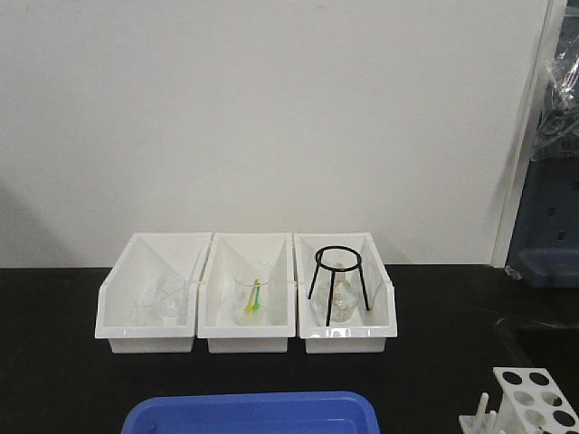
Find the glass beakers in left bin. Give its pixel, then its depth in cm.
(165, 301), 84.5 cm
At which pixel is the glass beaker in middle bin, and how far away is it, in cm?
(252, 301), 82.5 cm
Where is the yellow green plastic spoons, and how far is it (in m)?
(254, 304), 0.821 m
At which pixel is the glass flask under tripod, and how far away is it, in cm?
(336, 304), 81.3 cm
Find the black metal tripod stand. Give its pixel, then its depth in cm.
(319, 254), 88.6 cm
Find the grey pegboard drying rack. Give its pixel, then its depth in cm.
(544, 250), 93.9 cm
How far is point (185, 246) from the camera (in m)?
0.886
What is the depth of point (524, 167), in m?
0.883
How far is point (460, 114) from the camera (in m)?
0.866
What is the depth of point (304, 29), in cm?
79.1
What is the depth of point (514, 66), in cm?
82.3
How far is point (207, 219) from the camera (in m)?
0.939
